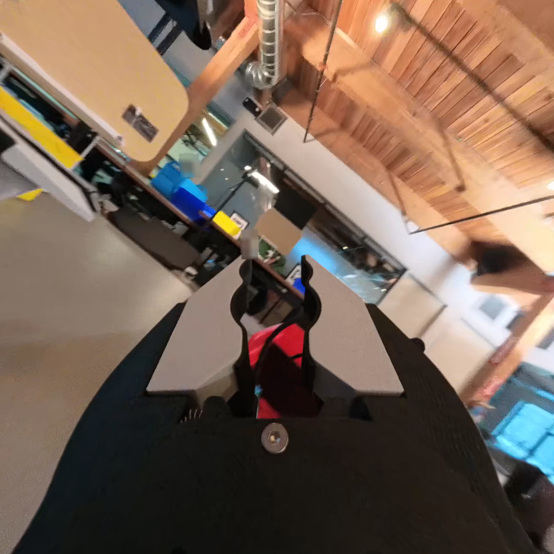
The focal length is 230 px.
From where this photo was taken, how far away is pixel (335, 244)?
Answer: around 4.14 m
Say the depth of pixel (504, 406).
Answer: around 4.05 m
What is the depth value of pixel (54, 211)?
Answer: around 0.39 m
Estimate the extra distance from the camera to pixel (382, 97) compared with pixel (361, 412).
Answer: around 2.61 m
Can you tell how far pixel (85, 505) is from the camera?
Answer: around 0.04 m
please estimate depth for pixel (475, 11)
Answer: around 1.56 m
